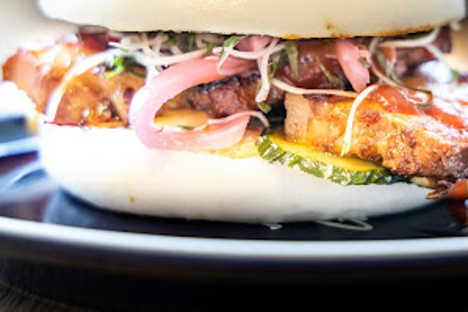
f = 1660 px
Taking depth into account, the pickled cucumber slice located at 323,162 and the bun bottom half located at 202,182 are 3 cm apart.
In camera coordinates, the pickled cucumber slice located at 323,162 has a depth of 37 cm.
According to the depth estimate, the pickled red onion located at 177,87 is 38 cm from the camera.
